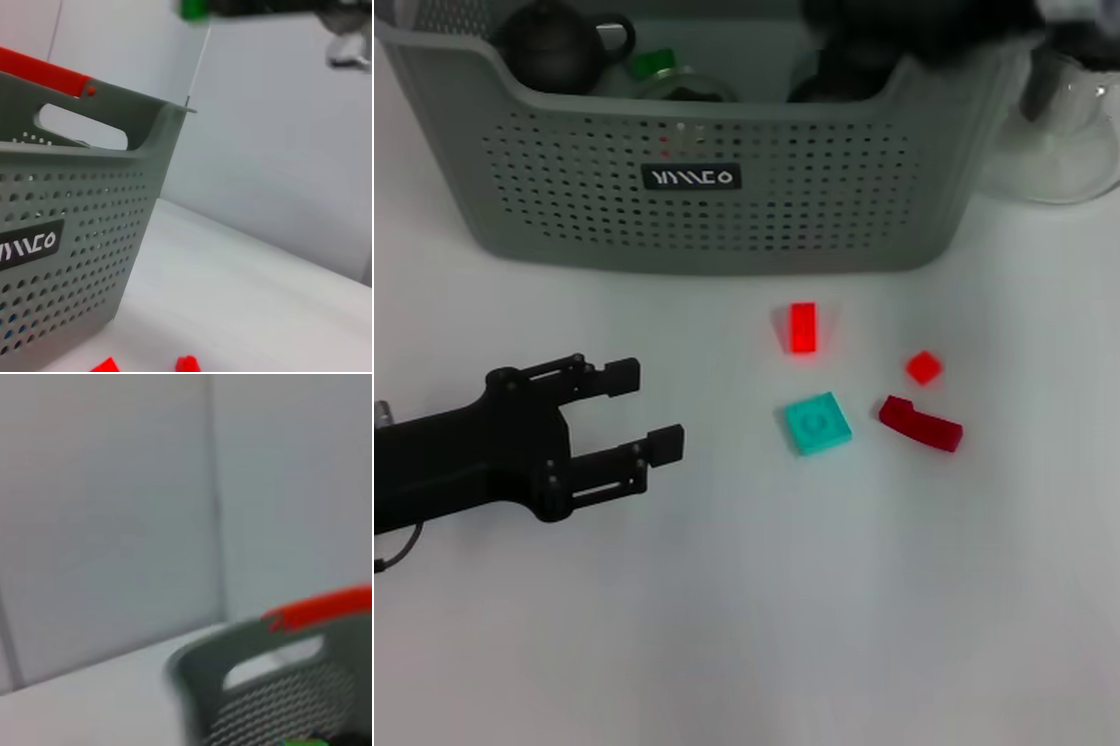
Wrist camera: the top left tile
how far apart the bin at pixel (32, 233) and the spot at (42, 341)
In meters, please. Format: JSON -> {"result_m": 0.087}
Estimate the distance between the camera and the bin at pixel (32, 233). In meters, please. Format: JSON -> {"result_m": 0.245}
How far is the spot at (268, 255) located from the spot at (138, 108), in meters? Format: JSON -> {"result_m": 0.444}
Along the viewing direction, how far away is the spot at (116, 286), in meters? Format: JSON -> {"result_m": 0.369}
